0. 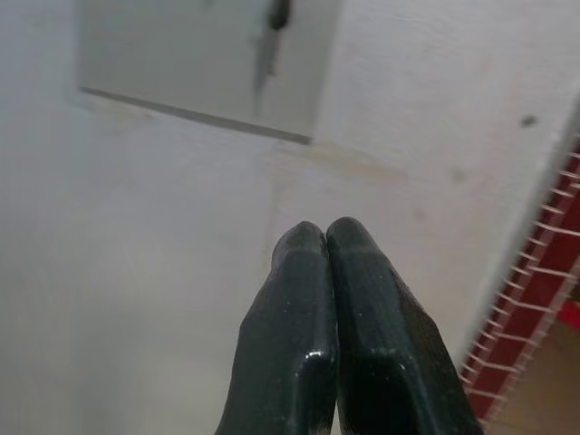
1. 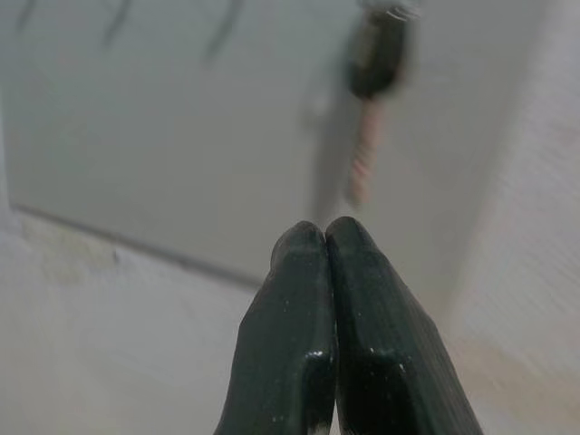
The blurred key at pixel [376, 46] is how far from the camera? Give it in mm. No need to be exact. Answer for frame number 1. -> Approximately 142 millimetres.
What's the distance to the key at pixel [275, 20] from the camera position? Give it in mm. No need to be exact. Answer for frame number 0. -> About 380 millimetres from the camera.
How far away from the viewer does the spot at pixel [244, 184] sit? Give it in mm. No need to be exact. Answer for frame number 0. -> Maybe 457 millimetres.
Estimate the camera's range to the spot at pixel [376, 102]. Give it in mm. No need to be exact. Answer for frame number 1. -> 149 millimetres from the camera.
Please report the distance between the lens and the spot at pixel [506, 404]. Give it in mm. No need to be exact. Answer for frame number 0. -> It's 500 millimetres away.
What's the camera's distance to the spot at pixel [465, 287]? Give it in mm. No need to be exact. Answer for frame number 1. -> It's roughly 166 millimetres from the lens.
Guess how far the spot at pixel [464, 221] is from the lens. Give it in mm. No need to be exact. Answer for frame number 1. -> It's 157 millimetres away.
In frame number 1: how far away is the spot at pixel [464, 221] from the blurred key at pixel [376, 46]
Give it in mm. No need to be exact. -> Approximately 81 millimetres.
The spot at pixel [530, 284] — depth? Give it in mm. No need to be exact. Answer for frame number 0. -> Close to 436 millimetres.
